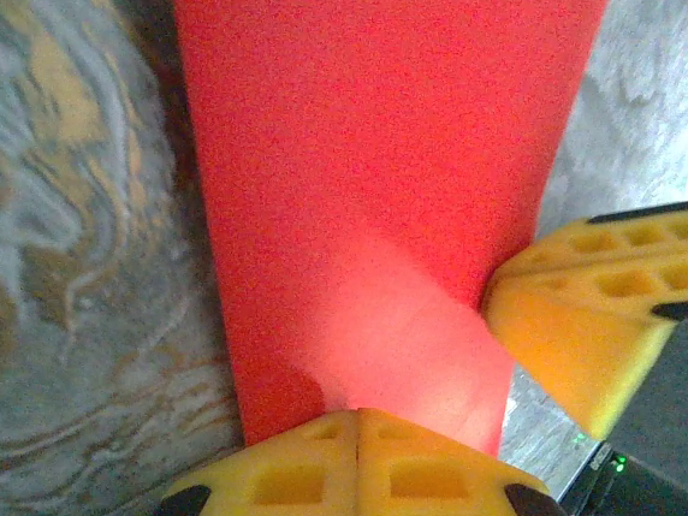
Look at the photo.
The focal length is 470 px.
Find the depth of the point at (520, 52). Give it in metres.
About 0.093 metres.

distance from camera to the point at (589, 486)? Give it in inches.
Estimated at 13.8 inches.

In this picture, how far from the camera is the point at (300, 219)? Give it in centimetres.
It's 6.7 centimetres away.

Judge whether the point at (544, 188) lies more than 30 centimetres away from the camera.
Nope.

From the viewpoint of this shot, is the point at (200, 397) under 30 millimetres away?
Nope.

